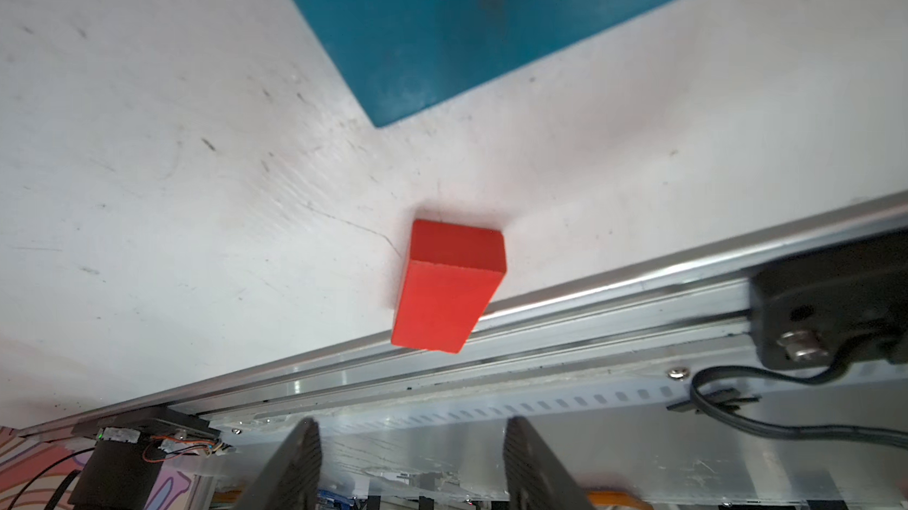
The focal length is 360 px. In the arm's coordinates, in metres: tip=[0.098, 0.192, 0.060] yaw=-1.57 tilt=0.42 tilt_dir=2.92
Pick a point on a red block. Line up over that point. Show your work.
Red block: pixel (457, 256)
Spot straight below the gripper: (433, 294)
Offset right in the image ≈ 0.007 m
Offset up in the image ≈ 0.016 m
Image right, in the arm's axes = (cos(yaw), sin(yaw)) = (cos(-1.57), sin(-1.57)) = (0.001, -1.000)
Image up, in the arm's axes = (-sin(yaw), cos(yaw)) = (1.000, 0.001)
Move = offset right × image right + offset up × image up = 0.007 × (0.001, -1.000) + 0.016 × (1.000, 0.001) = (0.016, -0.007) m
Goal = tip + move = (0.098, 0.192) + (0.016, -0.007) = (0.114, 0.185) m
Distance to move = √(0.016² + (-0.007)²) = 0.017 m
Already lined up (within 0.02 m)? 0.017 < 0.02, so yes
